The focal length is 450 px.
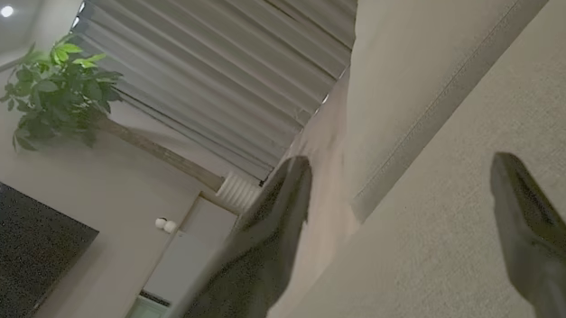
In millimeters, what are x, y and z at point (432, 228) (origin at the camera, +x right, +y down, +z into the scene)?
(113, 54, 328)

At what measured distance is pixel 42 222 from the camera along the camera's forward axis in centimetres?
294.3

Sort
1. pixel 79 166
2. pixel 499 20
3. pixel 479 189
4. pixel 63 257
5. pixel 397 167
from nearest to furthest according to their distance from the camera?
pixel 479 189, pixel 499 20, pixel 397 167, pixel 63 257, pixel 79 166

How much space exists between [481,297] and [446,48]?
0.472 m

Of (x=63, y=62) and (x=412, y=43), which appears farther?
(x=63, y=62)

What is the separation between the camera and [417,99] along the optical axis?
0.646 metres

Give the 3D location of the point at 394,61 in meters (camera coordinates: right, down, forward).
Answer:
(0.202, -0.180, 0.794)

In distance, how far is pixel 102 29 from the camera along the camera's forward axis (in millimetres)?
4061

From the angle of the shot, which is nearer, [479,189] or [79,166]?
[479,189]

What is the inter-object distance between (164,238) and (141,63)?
159.3cm

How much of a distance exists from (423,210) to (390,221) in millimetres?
61

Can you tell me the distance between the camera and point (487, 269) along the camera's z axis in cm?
24.5

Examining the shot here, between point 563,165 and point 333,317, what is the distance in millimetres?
263

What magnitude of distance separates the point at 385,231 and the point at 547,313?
13.72 inches

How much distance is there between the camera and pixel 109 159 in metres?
3.703

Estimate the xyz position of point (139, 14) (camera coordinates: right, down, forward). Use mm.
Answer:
(-1142, -1185, 3946)

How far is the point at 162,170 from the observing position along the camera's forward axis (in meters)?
3.923

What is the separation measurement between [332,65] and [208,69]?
1.061 m

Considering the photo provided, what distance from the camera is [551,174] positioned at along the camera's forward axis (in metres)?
0.233

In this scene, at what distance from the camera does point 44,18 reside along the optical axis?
13.347 ft

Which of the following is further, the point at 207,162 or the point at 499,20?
the point at 207,162

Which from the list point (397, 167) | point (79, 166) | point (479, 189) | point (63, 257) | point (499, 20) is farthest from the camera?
point (79, 166)

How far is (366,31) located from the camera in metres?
1.346
